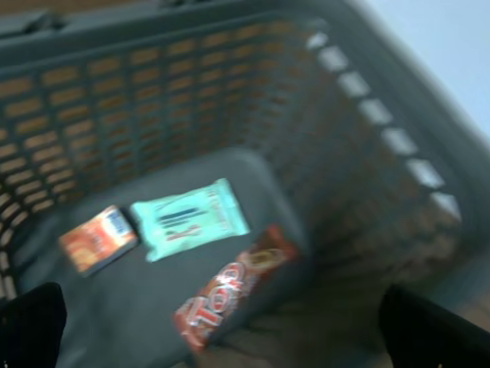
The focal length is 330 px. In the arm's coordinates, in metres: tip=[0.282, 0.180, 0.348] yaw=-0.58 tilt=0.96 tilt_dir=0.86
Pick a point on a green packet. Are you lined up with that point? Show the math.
Green packet: at (187, 220)
Spot straight below the gripper: (165, 346)
Error right in the picture: about 0.014 m
Error up in the picture: about 0.146 m
Picture right, in the arm's axes = (cos(yaw), sin(yaw)) = (cos(-0.58), sin(-0.58)) = (0.836, -0.548)
Picture up, in the arm's axes = (-sin(yaw), cos(yaw)) = (0.548, 0.836)
Move = error right * picture right + error up * picture up = 0.014 * (0.836, -0.548) + 0.146 * (0.548, 0.836) = (0.092, 0.114) m
New position = tip + move = (0.282, 0.180) + (0.092, 0.114) = (0.374, 0.294) m
Length of the move = sqrt(0.092^2 + 0.114^2) = 0.146 m
Lined up (within 0.02 m)? 0.146 >= 0.02, so no
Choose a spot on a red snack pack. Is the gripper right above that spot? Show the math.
Red snack pack: at (200, 316)
Spot straight below the gripper: (165, 346)
Error right in the picture: about 0.036 m
Error up in the picture: about 0.031 m
Picture right, in the arm's axes = (cos(yaw), sin(yaw)) = (cos(-0.58), sin(-0.58)) = (0.836, -0.548)
Picture up, in the arm's axes = (-sin(yaw), cos(yaw)) = (0.548, 0.836)
Move = error right * picture right + error up * picture up = 0.036 * (0.836, -0.548) + 0.031 * (0.548, 0.836) = (0.047, 0.006) m
New position = tip + move = (0.282, 0.180) + (0.047, 0.006) = (0.329, 0.186) m
Length of the move = sqrt(0.047^2 + 0.006^2) = 0.047 m
Lined up (within 0.02 m)? 0.047 >= 0.02, so no
